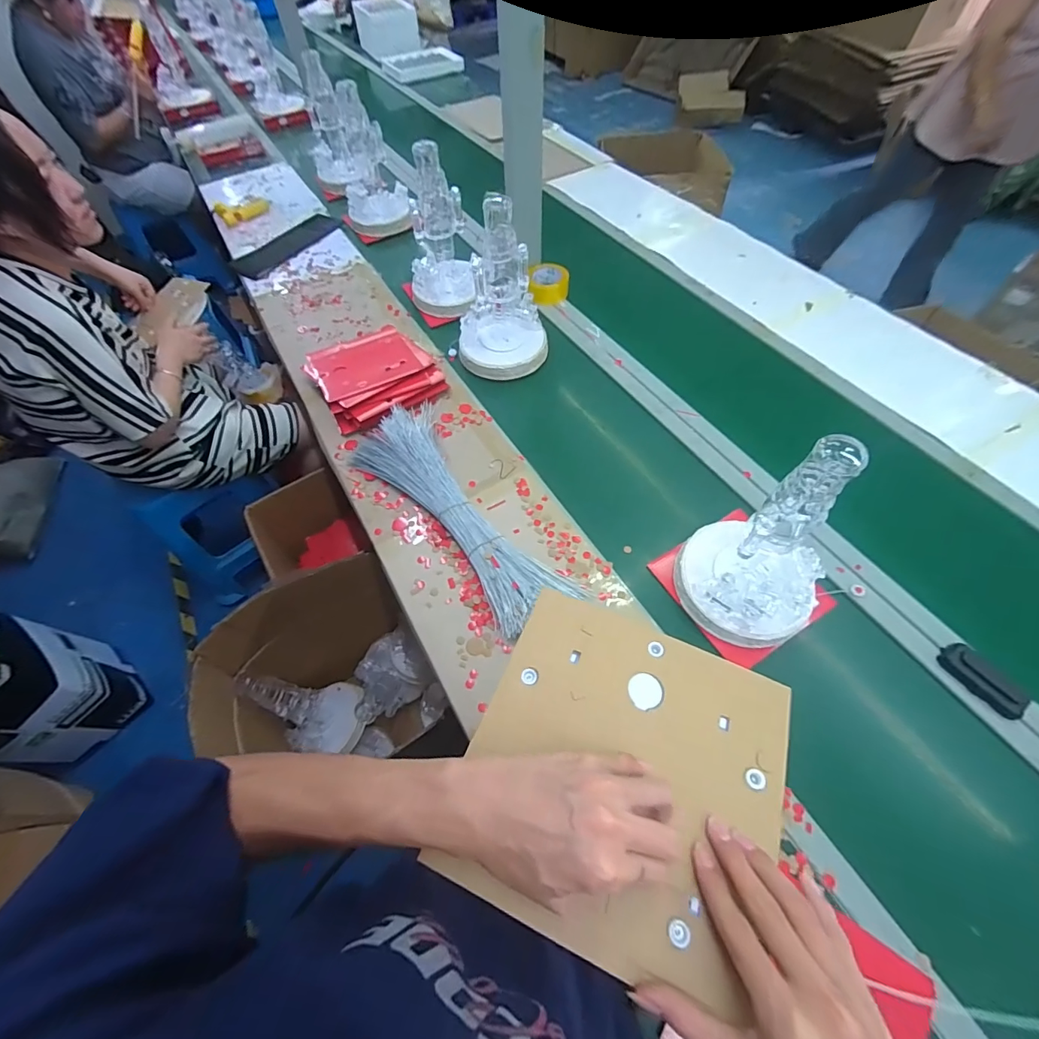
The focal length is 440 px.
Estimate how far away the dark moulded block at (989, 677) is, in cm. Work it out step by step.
Endpoints: (942, 647), (1023, 716)
Actual span ≈ 15.3 cm
Span in the image = √((1023 − 942)² + (716 − 647)²) = 106 px
Depth = focal length × actual span / span in the image = 440 × 15.3 / 106 = 63.5 cm
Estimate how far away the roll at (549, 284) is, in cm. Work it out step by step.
Endpoints: (549, 263), (549, 306)
Actual span ≈ 11.4 cm
Span in the image = 306 − 263 = 43 px
Depth = focal length × actual span / span in the image = 440 × 11.4 / 43 = 116.7 cm
